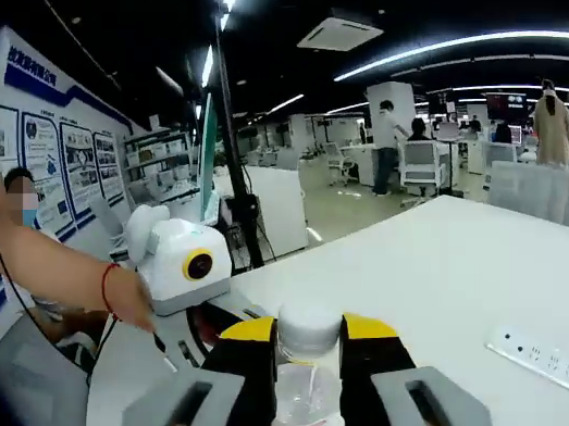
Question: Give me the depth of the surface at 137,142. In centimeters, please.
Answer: Close to 399.1 centimeters.

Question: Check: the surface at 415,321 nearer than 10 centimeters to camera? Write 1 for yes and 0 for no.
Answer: 0

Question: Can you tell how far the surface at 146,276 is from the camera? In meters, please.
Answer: Around 0.142 meters.

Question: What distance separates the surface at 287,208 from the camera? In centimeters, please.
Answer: About 206.7 centimeters from the camera.

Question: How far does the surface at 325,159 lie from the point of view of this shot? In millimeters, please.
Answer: The camera is 5156 millimeters from the surface at 325,159.

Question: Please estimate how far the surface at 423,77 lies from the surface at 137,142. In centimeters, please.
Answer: It's about 676.5 centimeters.

